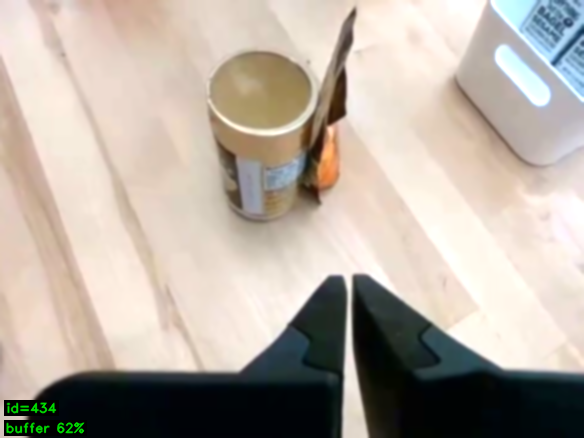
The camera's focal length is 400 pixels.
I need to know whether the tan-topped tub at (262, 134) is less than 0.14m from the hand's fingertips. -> Yes.
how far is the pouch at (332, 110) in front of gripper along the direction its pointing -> 0.115m.
